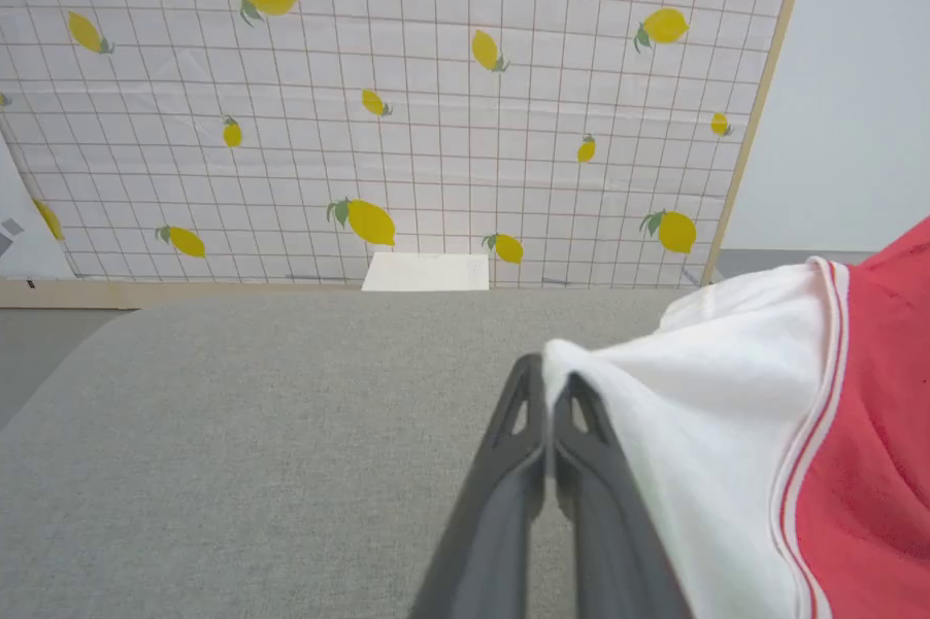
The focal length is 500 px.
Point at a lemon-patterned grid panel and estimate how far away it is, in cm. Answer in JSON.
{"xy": [389, 126], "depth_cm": 84.0}
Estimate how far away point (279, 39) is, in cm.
74.6
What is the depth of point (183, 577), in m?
0.250
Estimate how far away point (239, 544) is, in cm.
26.5
